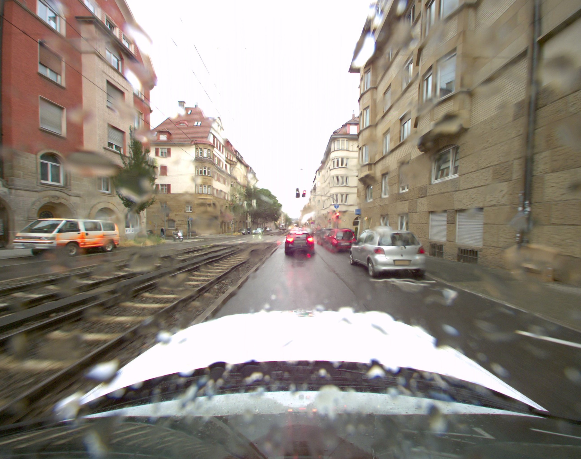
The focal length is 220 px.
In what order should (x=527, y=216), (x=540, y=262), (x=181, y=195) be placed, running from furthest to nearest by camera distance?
(x=181, y=195), (x=527, y=216), (x=540, y=262)

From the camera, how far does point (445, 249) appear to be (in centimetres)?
994

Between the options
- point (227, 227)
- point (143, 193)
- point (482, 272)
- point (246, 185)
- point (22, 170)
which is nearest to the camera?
point (482, 272)

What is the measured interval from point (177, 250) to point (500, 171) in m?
16.1

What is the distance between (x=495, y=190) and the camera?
741 cm

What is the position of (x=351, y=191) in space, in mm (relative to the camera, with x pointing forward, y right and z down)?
(39097, 10268, -6470)

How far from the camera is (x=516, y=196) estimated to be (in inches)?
265

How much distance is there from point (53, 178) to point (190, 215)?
24.6m

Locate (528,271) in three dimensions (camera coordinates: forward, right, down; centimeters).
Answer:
(601, 647, 118)

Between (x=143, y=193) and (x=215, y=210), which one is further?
(x=215, y=210)

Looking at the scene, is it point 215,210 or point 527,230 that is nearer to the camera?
point 527,230

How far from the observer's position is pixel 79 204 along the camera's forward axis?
16190 millimetres

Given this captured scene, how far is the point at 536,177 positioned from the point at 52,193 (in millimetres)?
24388

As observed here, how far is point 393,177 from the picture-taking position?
15.3m

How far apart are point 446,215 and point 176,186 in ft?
136

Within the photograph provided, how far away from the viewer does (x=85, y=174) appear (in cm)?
1657

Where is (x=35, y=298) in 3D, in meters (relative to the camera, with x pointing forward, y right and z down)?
(5.06, -6.02, 1.61)

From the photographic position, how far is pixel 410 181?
13.0 m

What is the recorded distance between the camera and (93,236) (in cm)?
1239

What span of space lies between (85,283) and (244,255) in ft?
24.0

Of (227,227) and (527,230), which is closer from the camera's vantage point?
(527,230)

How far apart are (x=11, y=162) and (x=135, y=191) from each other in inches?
234

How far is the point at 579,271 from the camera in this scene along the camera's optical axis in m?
5.33
